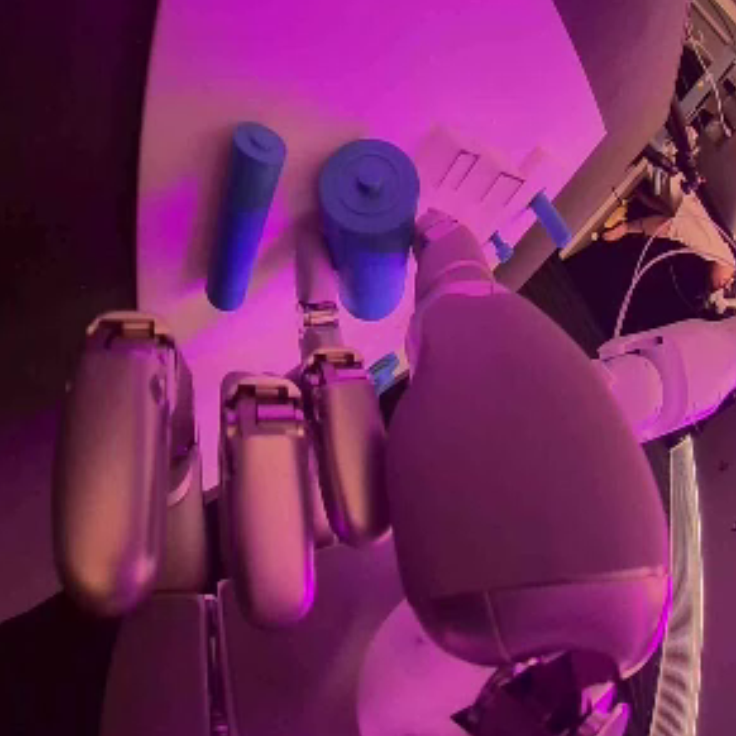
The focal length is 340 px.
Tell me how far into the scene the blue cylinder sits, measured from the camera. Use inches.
About 3.2 inches.

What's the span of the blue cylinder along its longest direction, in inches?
About 1.9 inches.

